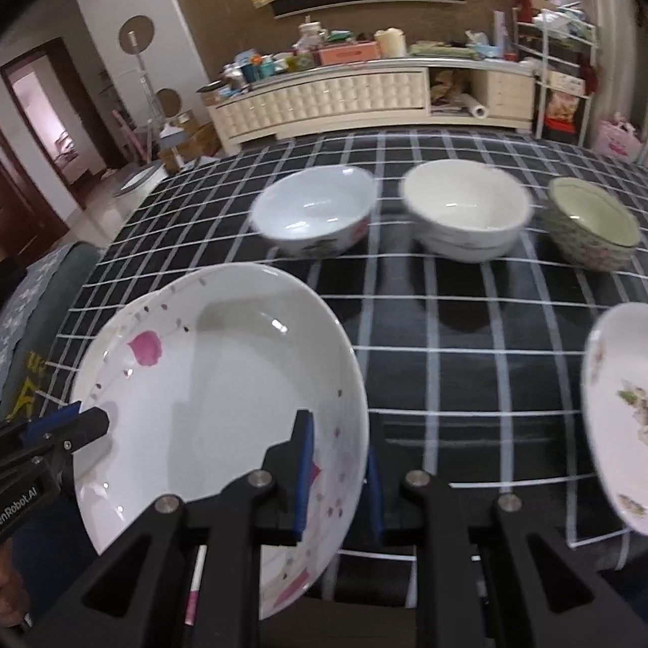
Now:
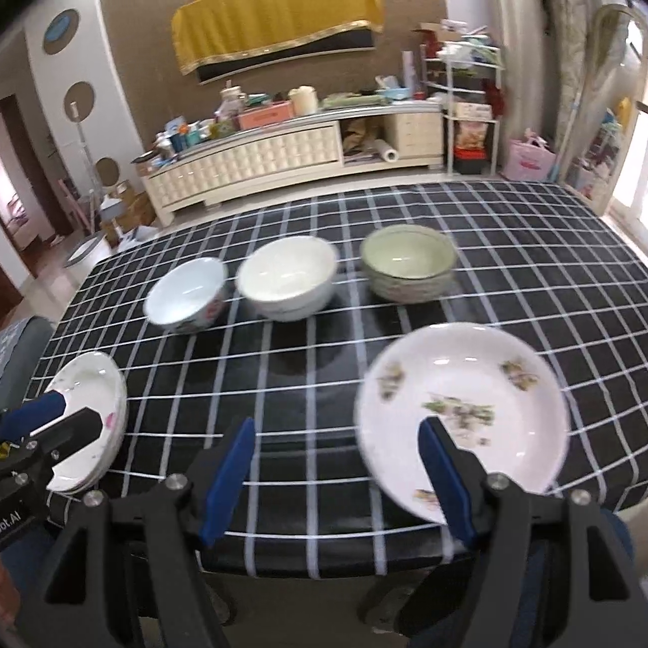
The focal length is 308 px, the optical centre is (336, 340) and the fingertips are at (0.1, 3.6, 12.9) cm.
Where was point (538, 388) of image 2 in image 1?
out of view
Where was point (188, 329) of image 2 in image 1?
[318, 252]
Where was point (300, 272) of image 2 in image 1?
[466, 204]
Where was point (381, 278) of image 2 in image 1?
[580, 233]
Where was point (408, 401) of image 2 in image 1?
[608, 386]
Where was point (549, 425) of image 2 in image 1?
out of view
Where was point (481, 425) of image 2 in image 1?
out of view
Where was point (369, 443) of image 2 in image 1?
[595, 438]
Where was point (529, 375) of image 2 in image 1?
out of view
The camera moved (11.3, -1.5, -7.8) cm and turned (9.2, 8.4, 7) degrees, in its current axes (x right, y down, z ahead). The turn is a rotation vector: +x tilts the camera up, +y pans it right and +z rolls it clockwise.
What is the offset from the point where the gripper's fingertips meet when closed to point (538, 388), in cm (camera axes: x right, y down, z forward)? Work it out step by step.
In image 1: out of view, so can't triangulate
Depth by eye ≈ 22.3 cm
Right of the camera ≈ 17.6 cm
Down from the camera ≈ 4.1 cm
From the fingertips = (right, down, depth) − fingertips = (17.6, 4.1, 22.3) − (0.1, 3.6, 12.9) = (17.5, 0.5, 9.4) cm
Between the fingers? no
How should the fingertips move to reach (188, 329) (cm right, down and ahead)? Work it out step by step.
In image 1: (318, 252)
Lens distortion: too large to triangulate
Depth by eye ≈ 31.7 cm
Right of the camera ≈ -16.5 cm
Down from the camera ≈ -1.3 cm
From the fingertips = (right, down, depth) − fingertips = (-16.5, -1.3, 31.7) − (0.1, 3.6, 12.9) = (-16.6, -4.9, 18.8) cm
Between the fingers? no
